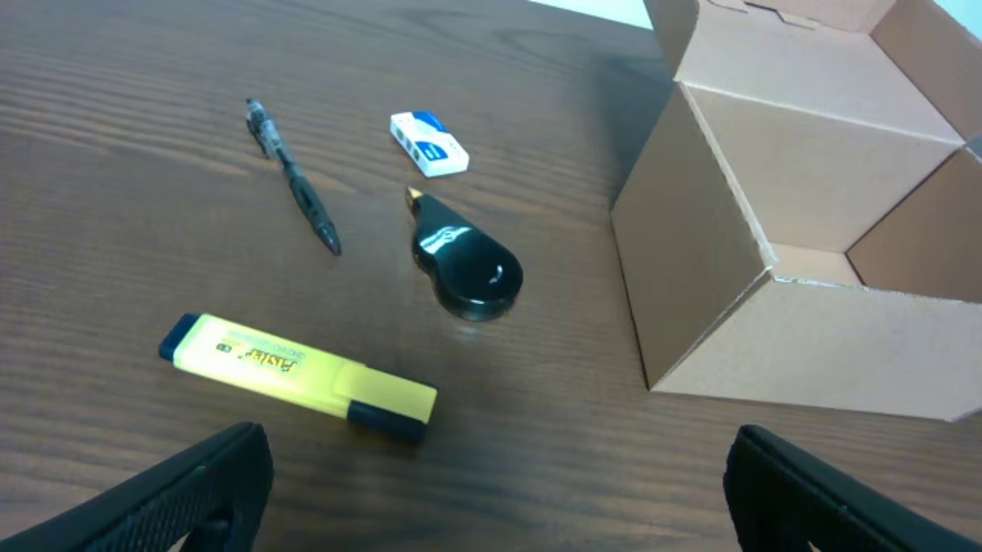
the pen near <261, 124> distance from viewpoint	12.1 in
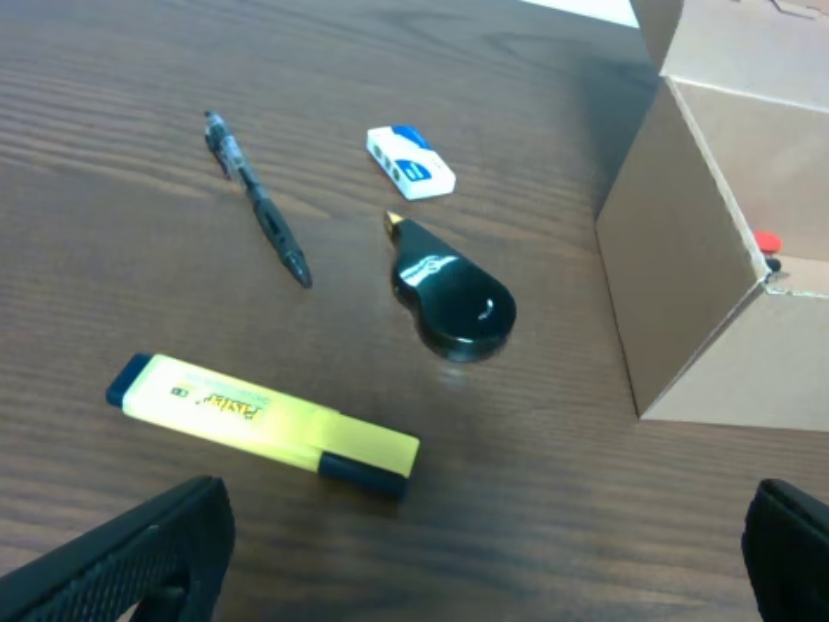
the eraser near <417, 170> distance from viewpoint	12.4 in
